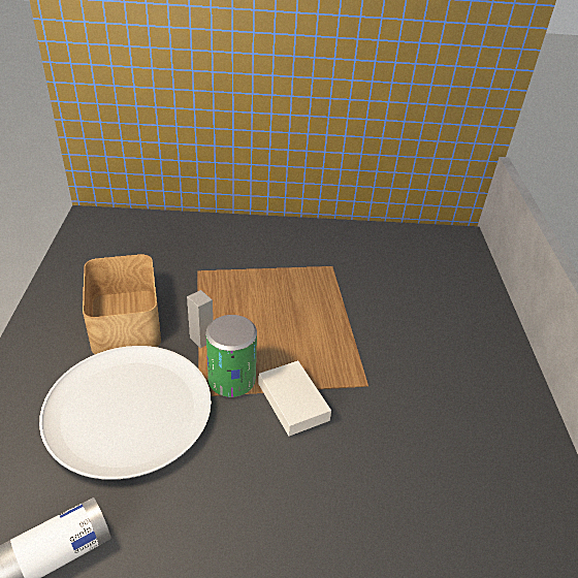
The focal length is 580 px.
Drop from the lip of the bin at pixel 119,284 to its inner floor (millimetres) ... 82
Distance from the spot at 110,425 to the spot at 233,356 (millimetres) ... 202
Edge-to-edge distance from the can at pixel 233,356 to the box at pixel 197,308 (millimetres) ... 50
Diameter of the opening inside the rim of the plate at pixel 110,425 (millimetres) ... 234
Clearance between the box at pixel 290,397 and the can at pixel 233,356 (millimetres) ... 5
